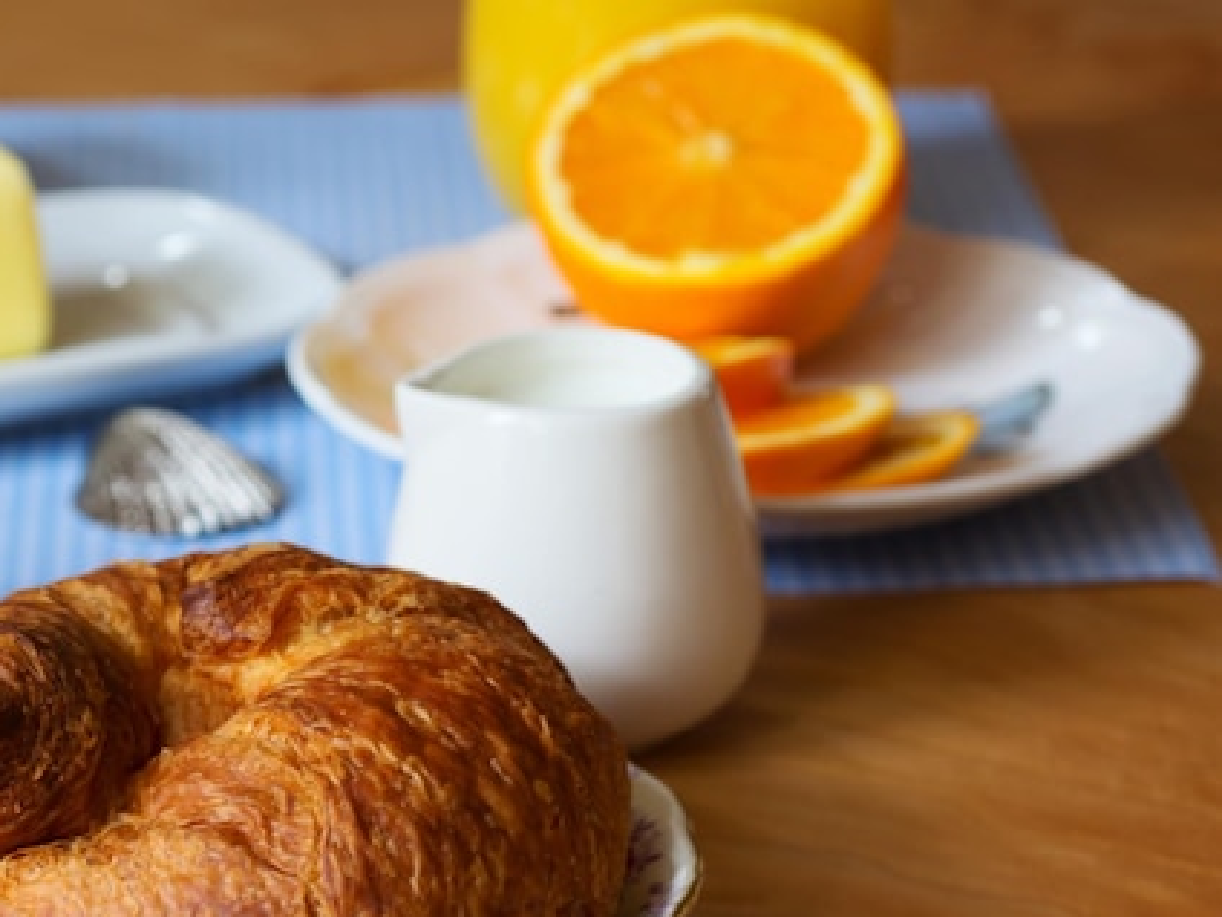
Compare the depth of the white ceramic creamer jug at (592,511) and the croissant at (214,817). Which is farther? white ceramic creamer jug
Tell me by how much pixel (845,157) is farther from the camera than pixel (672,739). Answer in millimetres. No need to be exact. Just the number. 161
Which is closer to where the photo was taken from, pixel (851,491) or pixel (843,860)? pixel (843,860)
